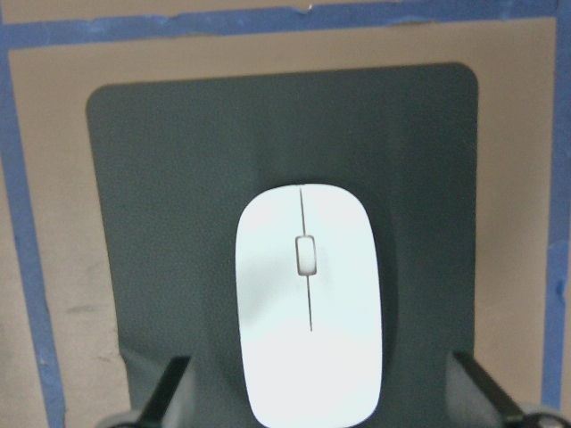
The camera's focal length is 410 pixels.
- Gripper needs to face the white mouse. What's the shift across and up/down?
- Left: 0.4 cm; up: 2.6 cm.
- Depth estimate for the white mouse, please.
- 16.5 cm.
